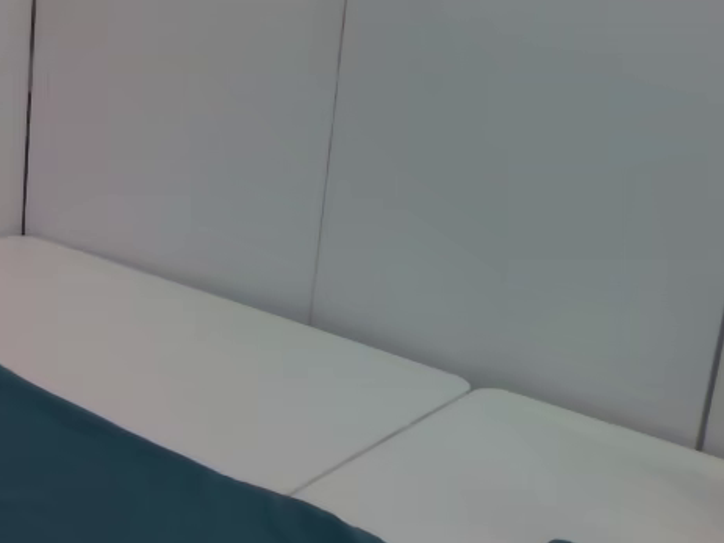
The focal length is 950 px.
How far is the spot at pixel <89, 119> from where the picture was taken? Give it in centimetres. 108.0
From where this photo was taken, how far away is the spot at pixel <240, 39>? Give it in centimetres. 96.8
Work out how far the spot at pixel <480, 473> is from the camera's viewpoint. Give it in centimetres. 67.6
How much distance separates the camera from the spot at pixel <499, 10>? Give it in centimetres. 82.4
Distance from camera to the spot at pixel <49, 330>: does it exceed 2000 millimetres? No
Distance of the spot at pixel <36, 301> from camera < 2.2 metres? Yes
